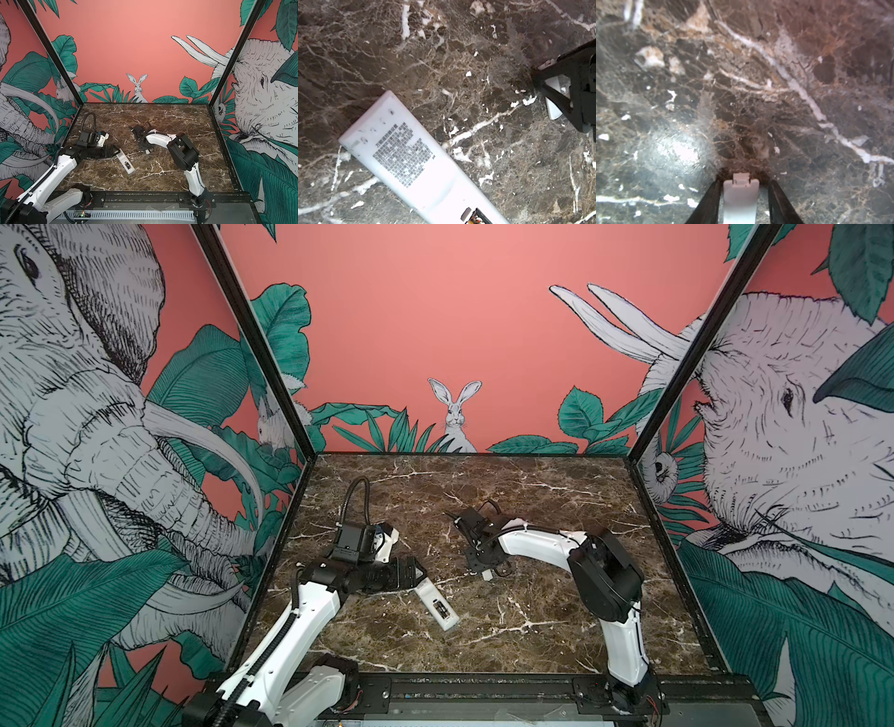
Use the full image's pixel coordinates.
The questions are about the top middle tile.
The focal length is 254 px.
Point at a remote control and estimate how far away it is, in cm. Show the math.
Location: (428, 183)
Endpoints: (416, 211), (460, 168)
Size in pixels = sqrt((460 - 416)^2 + (211 - 168)^2) = 62 px
Real size ≈ 4.7 cm
Depth = focal length * real size / size in pixels = 254 * 4.7 / 62 = 19.3 cm
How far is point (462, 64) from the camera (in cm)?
23.3
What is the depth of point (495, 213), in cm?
23.4
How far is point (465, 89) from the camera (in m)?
0.23
